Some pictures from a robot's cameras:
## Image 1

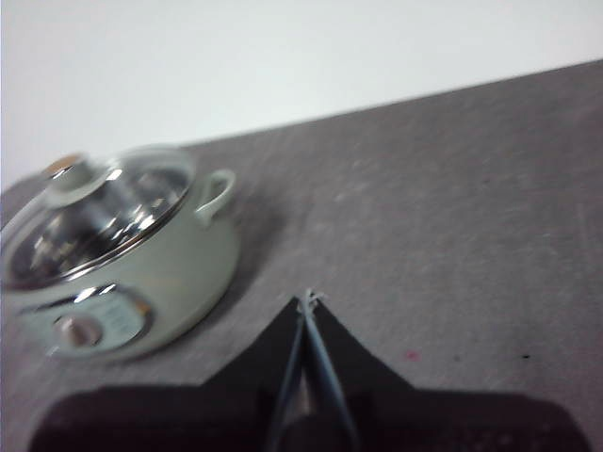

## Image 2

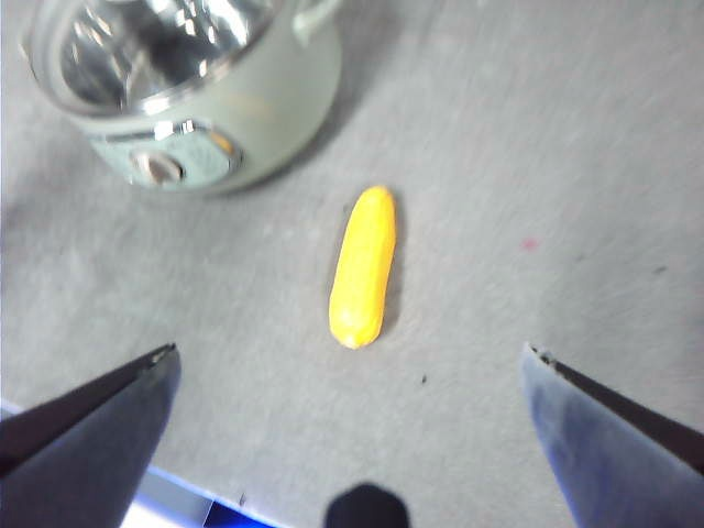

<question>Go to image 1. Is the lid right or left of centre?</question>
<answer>Left</answer>
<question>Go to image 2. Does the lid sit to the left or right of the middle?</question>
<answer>Left</answer>
